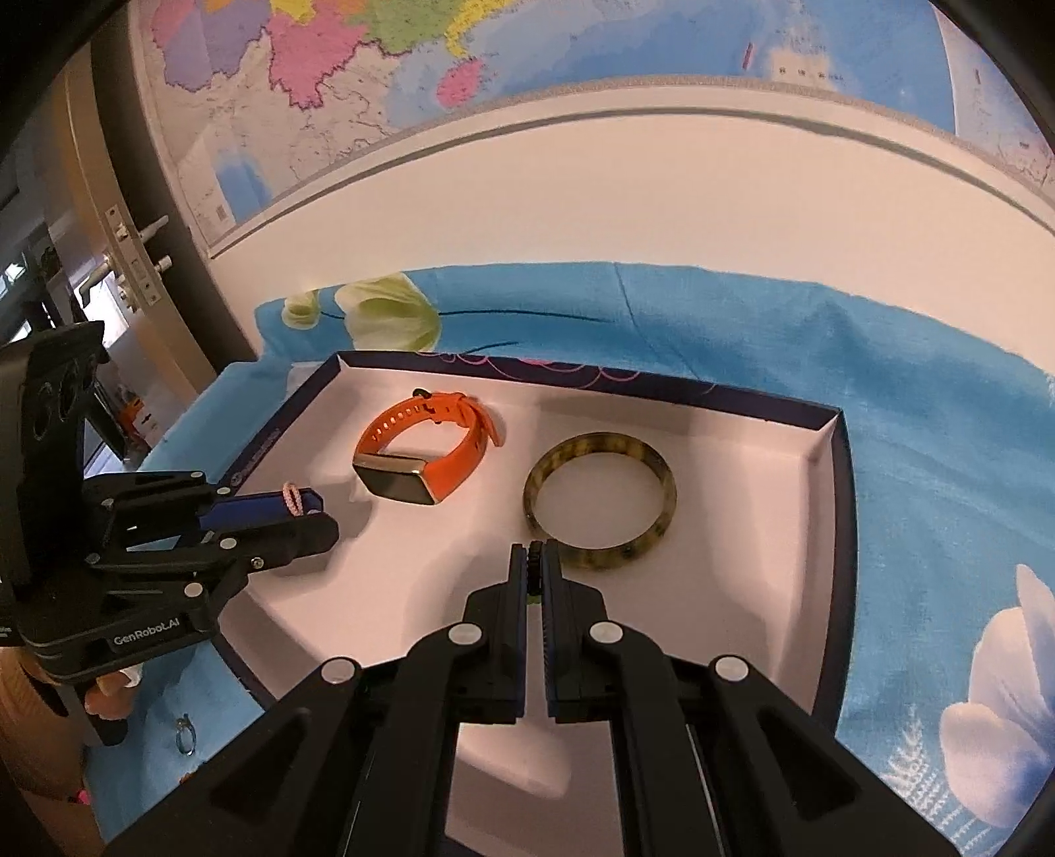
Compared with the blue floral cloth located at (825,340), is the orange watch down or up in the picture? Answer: down
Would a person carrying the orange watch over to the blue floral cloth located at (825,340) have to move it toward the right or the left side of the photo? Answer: right
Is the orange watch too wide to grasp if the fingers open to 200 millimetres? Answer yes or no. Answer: no
